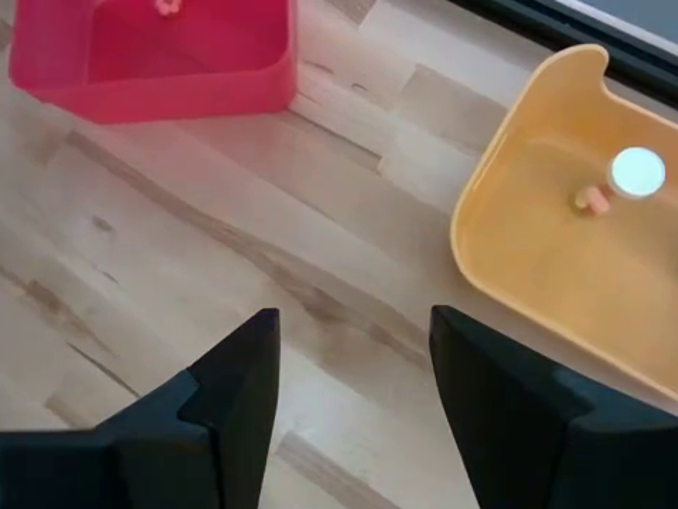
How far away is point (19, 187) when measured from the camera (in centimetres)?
34.9

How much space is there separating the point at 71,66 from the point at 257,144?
0.155m

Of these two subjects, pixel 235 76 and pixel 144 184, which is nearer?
pixel 235 76

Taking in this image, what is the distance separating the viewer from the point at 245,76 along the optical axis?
10.92 inches

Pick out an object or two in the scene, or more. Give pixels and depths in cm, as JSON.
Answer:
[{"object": "yellow bin", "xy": [510, 243], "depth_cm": 30.7}]

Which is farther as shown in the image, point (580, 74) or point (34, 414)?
point (34, 414)

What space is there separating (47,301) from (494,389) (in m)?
0.350

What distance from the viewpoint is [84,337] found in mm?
325

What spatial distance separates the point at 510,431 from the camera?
0.073 meters

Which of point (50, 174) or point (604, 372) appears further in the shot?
point (50, 174)

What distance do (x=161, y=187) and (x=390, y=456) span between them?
0.245 m

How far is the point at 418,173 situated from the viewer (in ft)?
1.058

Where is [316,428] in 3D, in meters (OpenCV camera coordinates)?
(-0.015, 0.113, 0.301)

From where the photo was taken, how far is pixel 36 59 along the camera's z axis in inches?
12.01

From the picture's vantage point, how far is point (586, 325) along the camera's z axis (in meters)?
0.295

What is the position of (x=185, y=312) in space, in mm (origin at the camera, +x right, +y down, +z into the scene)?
(-107, 41, 321)

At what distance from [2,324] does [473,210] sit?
347 mm

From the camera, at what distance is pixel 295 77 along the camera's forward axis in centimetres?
31.6
